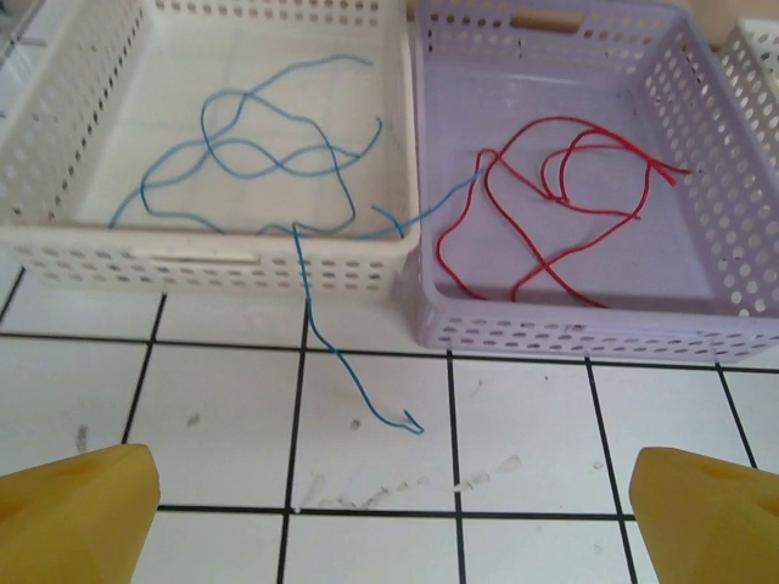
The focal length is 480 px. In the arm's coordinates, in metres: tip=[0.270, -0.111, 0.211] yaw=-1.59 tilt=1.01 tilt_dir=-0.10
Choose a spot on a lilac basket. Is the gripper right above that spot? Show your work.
Lilac basket: at (729, 231)
Going straight down, the gripper lands at: (344, 545)
Error right in the image: about 0.280 m
Error up in the image: about 0.212 m
Image right, in the arm's axes = (cos(yaw), sin(yaw)) = (cos(-1.59), sin(-1.59)) = (-0.019, -1.000)
Image up, in the arm's axes = (-sin(yaw), cos(yaw)) = (1.000, -0.019)
Move = error right * image right + error up * image up = 0.280 * (-0.019, -1.000) + 0.212 * (1.000, -0.019) = (0.207, -0.284) m
Target = tip + move = (0.270, -0.111) + (0.207, -0.284) = (0.477, -0.395) m
Distance to move = sqrt(0.207^2 + (-0.284)^2) = 0.351 m
Lined up (within 0.02 m)? 0.351 >= 0.02, so no
